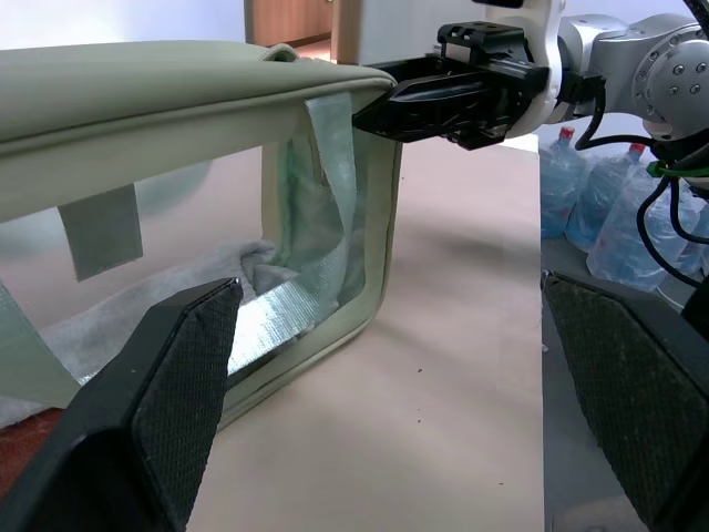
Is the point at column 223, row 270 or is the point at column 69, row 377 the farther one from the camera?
the point at column 223, row 270
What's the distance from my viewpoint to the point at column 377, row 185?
23.7 centimetres
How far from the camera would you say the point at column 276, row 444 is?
20.8 centimetres
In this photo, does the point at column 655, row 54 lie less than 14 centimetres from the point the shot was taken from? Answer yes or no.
no
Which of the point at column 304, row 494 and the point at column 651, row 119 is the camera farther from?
the point at column 651, row 119
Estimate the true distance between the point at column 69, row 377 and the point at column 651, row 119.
34.8 centimetres
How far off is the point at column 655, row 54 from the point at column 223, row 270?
30.4 centimetres
